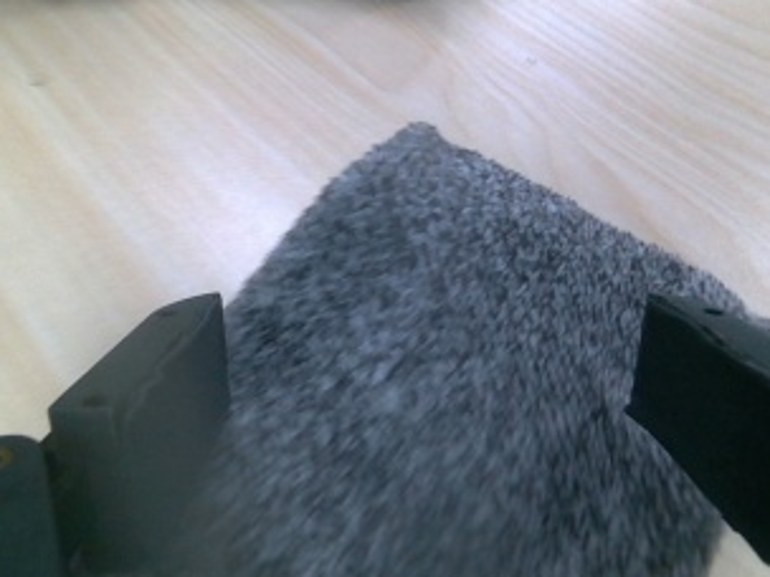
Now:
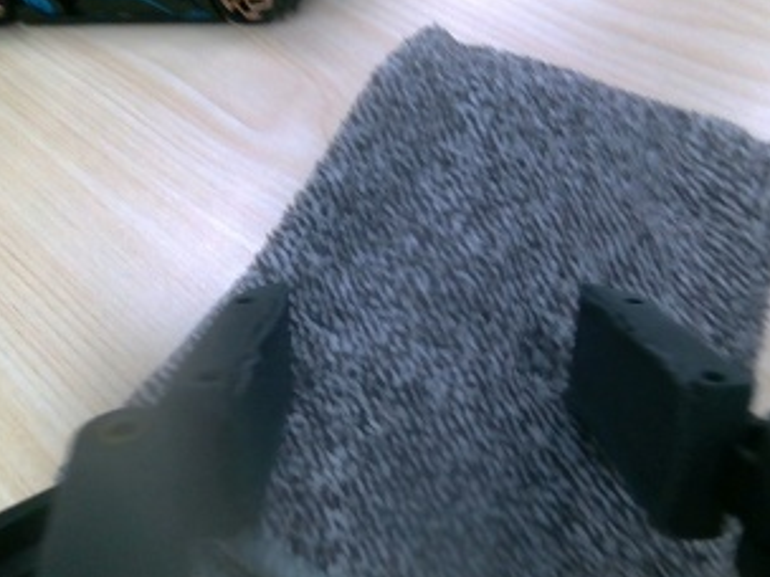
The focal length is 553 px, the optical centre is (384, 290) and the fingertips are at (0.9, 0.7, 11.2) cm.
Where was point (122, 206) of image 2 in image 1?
[261, 141]
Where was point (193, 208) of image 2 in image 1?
[324, 151]
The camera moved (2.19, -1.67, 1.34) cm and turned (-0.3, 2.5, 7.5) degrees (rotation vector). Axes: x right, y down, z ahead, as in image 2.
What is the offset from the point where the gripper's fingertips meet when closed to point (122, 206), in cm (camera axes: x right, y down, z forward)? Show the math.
Same point in image 1: (261, 141)
Lens distortion: small
Without the rotation = (261, 141) rotated by (0.3, -2.5, -7.5) degrees = (216, 155)
Shift in x = 216 − 122 = 94 px
Pixels from centre = 216 − 384 = -168 px
Depth = (focal length × move right − pixels from centre × move ahead) ÷ shift = (553 × 2.19 − (-168) × 1.34) ÷ 94 = (1211.07 − (-225.12)) ÷ 94 = 1436.19 ÷ 94 = 15.3 cm
Right of the camera = (x − centre x) × depth ÷ focal length = (122 − 384) × 15.3 ÷ 553 = -7.2 cm
Down from the camera = (y − centre y) × depth ÷ focal length = (206 − 290) × 15.3 ÷ 553 = -2.3 cm
Offset = (right, down, depth) − fingertips = (-7.2, -2.3, 15.3) − (0.9, 0.7, 11.2) = (-8.1, -3.0, 4.1) cm
Between the fingers? no
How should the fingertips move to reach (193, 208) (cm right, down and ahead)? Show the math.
Same point in image 1: (324, 151)
Lens distortion: small
Without the rotation = (324, 151) rotated by (0.3, -2.5, -7.5) degrees = (281, 158)
Shift in x = 281 − 193 = 88 px
Pixels from centre = 281 − 384 = -103 px
Depth = (focal length × move right − pixels from centre × move ahead) ÷ shift = (553 × 2.19 − (-103) × 1.34) ÷ 88 = (1211.07 − (-138.02)) ÷ 88 = 1349.09 ÷ 88 = 15.3 cm
Right of the camera = (x − centre x) × depth ÷ focal length = (193 − 384) × 15.3 ÷ 553 = -5.3 cm
Down from the camera = (y − centre y) × depth ÷ focal length = (208 − 290) × 15.3 ÷ 553 = -2.3 cm
Offset = (right, down, depth) − fingertips = (-5.3, -2.3, 15.3) − (0.9, 0.7, 11.2) = (-6.2, -3.0, 4.1) cm
Between the fingers? no
